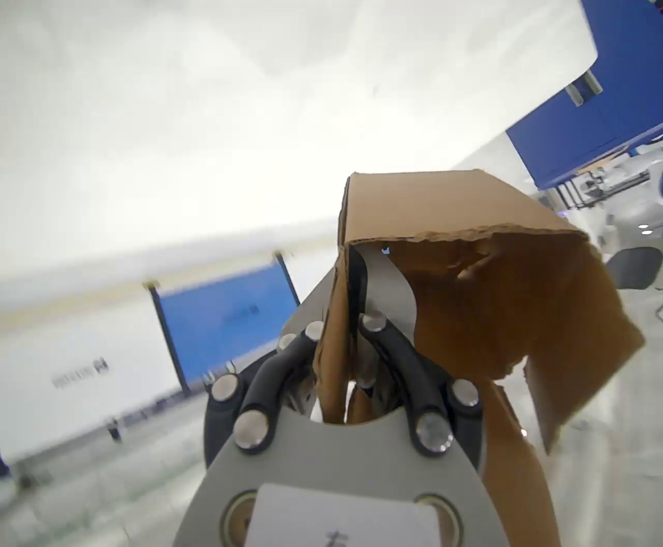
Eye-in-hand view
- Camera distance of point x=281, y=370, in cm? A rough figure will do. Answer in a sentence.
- From the lens, point x=281, y=370 is about 7 cm away.
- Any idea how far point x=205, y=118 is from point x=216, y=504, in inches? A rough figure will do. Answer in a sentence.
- A straight line from point x=205, y=118 to point x=216, y=504 would be 12 in long.
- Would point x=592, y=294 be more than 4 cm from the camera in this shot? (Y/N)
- Y.
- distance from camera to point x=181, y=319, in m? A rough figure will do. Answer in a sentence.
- From where the picture was taken, point x=181, y=319 is about 2.61 m away.
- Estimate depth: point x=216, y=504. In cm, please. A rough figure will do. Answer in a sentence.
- Point x=216, y=504 has a depth from the camera of 5 cm.
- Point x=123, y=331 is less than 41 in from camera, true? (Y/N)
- N.
